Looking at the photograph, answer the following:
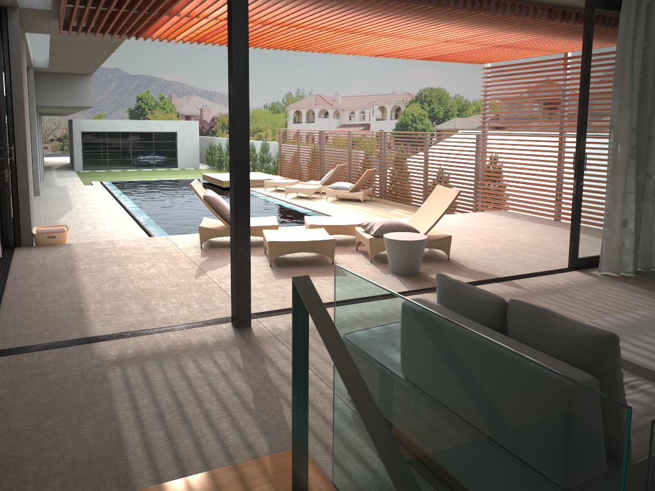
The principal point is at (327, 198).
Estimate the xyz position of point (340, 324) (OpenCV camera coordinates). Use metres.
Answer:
(0.05, 0.52, 2.32)

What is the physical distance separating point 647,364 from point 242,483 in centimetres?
227

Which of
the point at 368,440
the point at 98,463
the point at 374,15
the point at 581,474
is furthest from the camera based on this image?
the point at 374,15

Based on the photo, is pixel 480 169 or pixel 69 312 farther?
pixel 480 169

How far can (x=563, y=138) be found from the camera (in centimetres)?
946

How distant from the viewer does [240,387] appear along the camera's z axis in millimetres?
3359

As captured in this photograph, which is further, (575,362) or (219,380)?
(219,380)

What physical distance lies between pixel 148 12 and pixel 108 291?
3133 millimetres

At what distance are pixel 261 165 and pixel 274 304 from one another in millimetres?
19970

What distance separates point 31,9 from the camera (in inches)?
278

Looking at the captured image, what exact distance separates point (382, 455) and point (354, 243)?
19.6 ft

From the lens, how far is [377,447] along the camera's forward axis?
164 centimetres

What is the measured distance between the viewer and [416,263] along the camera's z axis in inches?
236

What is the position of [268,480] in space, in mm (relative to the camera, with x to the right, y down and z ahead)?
(-260, 1241, 2484)

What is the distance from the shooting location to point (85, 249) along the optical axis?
23.3 ft

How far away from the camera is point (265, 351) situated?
3.89 meters

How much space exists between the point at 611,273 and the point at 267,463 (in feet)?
15.9

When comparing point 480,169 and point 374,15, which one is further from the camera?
point 480,169

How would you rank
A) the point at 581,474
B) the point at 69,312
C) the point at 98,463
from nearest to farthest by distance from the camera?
the point at 581,474 → the point at 98,463 → the point at 69,312

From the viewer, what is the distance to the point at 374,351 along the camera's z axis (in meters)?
2.08

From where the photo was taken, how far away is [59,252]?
273 inches

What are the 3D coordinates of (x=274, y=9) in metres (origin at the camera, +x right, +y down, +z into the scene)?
(-0.56, -2.00, 5.97)

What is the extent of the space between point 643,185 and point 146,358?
17.1 ft
